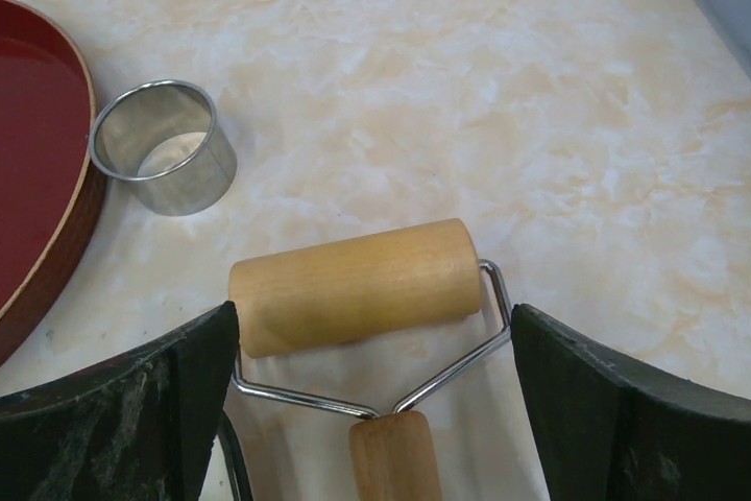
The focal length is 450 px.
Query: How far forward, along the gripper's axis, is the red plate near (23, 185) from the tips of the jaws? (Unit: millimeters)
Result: 105
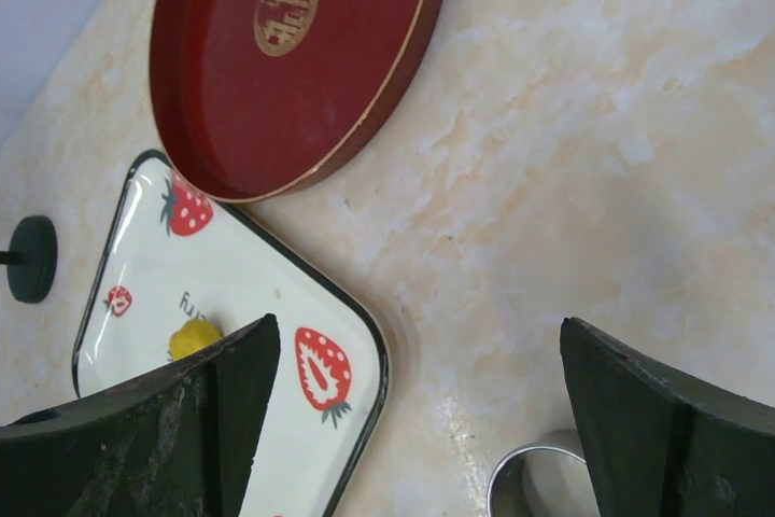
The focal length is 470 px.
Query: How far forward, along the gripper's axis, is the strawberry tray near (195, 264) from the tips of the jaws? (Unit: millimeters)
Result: 171
